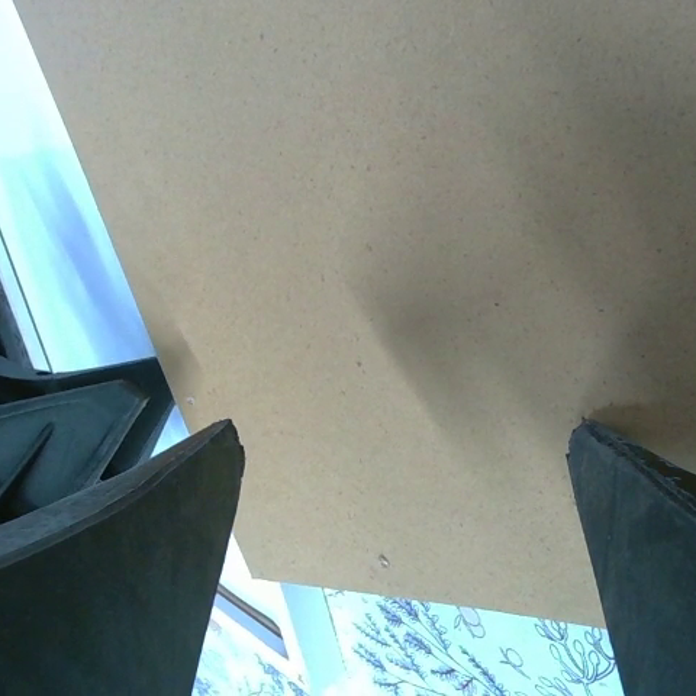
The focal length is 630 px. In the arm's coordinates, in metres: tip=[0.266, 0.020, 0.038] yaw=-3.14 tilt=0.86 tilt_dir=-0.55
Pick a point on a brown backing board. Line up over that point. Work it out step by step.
Brown backing board: at (499, 218)
Going straight down, the gripper lands at: (483, 387)
Gap right in the image ≈ 0.002 m
Gap up in the image ≈ 0.046 m
Image right, in the arm's axes = (cos(yaw), sin(yaw)) = (cos(-3.14), sin(-3.14)) = (-1.000, -0.002)
Image up, in the arm's axes = (-sin(yaw), cos(yaw)) = (0.002, -1.000)
Move = gap right × image right + gap up × image up = 0.002 × (-1.000, -0.002) + 0.046 × (0.002, -1.000) = (-0.002, -0.046) m
Target = tip + move = (0.266, 0.020) + (-0.002, -0.046) = (0.264, -0.026) m
Length of the move = √((-0.002)² + (-0.046)²) = 0.046 m
Lined up before the move (within 0.02 m)? 0.046 ≥ 0.02, so no
